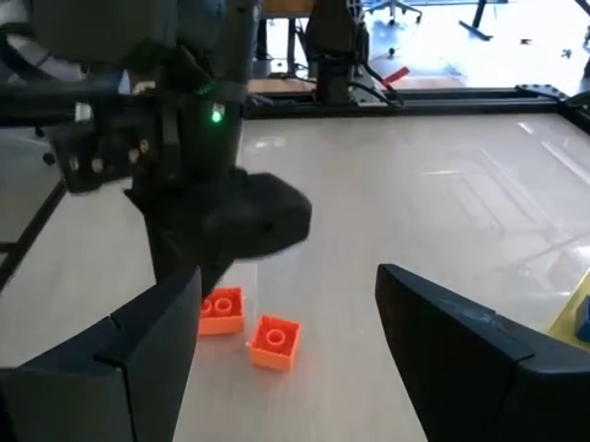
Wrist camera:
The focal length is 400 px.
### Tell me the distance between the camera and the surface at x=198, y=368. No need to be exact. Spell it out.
Two hundred ninety-five millimetres

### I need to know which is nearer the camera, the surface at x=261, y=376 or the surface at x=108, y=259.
The surface at x=261, y=376

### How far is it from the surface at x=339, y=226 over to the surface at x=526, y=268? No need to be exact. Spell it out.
One hundred seventy-eight millimetres

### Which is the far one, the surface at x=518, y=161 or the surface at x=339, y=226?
The surface at x=518, y=161

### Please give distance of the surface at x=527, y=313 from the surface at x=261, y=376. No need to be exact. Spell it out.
Two hundred twenty-nine millimetres

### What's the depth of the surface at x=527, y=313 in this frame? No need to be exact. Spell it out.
Three hundred fifty-one millimetres

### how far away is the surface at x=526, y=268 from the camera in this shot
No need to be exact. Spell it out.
Three hundred ninety-three millimetres

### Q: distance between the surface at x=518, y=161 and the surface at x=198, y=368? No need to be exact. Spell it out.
Four hundred eighty-four millimetres

